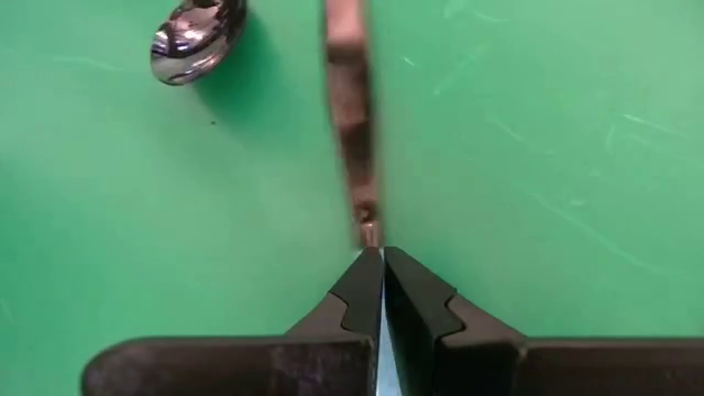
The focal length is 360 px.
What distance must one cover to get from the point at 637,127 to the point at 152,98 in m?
0.191

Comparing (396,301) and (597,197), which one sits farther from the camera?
(597,197)

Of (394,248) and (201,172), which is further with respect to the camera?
(201,172)

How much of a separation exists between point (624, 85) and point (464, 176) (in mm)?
65

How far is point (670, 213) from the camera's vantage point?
0.116 metres

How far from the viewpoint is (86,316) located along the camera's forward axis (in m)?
0.142

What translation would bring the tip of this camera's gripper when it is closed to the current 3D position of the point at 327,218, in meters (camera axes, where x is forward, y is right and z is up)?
(0.024, -0.020, 0.013)

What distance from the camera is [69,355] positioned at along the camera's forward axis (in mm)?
140

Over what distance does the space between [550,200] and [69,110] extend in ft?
0.673

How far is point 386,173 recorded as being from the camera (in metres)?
0.133

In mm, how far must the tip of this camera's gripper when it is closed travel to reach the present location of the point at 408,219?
25

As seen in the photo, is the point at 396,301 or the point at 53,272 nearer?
the point at 396,301

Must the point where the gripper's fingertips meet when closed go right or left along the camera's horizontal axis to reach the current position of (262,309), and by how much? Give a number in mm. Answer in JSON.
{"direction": "left", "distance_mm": 44}

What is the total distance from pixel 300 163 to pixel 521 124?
0.273 ft

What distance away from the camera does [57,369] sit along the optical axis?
13.9 cm

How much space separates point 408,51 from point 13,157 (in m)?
0.182

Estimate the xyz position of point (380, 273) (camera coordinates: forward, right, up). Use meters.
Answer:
(0.085, 0.006, -0.017)

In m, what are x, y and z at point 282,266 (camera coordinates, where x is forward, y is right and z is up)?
(0.133, -0.027, -0.024)

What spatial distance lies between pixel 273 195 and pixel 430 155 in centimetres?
6.2

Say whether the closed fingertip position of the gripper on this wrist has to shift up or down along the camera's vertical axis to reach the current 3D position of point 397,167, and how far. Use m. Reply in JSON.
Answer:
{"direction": "up", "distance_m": 0.032}

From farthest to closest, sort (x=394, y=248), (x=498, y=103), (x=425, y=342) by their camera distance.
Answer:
(x=498, y=103), (x=394, y=248), (x=425, y=342)

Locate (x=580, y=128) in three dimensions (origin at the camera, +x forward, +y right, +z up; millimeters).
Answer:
(125, 80, 26)

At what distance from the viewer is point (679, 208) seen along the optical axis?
0.381ft

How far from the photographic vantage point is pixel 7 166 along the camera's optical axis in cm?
16.0

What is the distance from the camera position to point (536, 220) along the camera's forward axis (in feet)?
0.401

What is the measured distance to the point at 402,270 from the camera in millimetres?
88

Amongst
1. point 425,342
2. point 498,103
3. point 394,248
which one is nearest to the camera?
point 425,342
